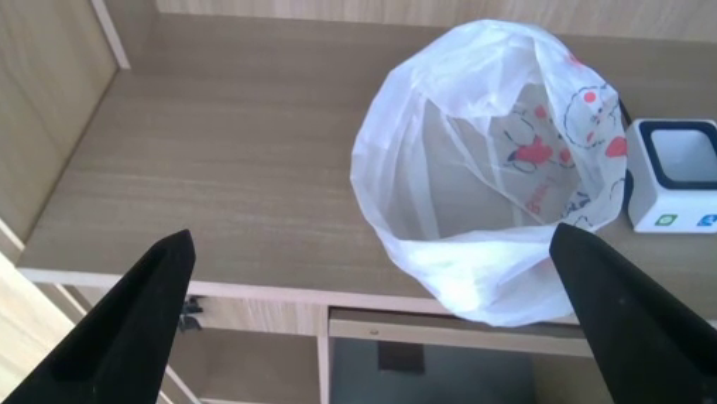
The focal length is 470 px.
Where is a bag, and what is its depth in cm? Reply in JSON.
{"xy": [490, 163], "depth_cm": 54.3}
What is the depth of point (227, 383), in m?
1.00
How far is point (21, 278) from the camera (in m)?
0.50
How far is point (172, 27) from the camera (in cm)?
69.0
